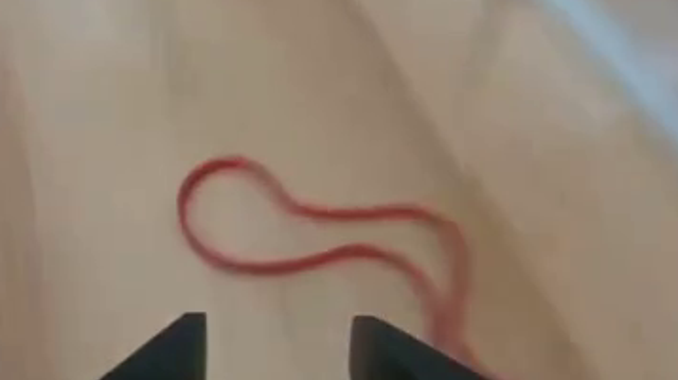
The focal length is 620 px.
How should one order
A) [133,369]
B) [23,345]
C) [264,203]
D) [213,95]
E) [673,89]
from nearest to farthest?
[133,369], [23,345], [264,203], [213,95], [673,89]

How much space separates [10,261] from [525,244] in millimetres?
149

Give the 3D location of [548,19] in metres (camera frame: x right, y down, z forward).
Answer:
(0.077, -0.064, 0.253)

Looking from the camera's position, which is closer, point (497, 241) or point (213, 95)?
point (497, 241)

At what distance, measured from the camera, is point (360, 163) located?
0.657ft

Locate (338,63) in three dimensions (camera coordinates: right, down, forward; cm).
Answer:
(-0.1, -4.5, 22.9)

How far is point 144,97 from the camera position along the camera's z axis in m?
0.210

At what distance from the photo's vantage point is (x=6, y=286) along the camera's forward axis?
0.524 ft

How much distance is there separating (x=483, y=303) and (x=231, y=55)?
0.124 m

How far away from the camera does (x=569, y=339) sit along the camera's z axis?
0.170 meters

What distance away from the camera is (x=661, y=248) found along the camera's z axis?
0.626ft

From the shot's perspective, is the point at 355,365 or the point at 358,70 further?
the point at 358,70

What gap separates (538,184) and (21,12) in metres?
0.202

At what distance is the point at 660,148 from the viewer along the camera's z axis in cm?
21.6

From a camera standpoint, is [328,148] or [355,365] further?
[328,148]

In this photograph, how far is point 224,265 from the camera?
17.2cm

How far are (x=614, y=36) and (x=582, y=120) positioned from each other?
0.048 metres

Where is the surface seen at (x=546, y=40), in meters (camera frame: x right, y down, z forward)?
(0.074, -0.054, 0.245)

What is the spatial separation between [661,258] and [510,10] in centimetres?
11.3

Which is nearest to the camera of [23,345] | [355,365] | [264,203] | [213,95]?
[355,365]

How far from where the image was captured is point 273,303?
0.546 feet

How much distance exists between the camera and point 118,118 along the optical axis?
203 millimetres

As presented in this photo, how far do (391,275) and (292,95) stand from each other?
0.250 ft
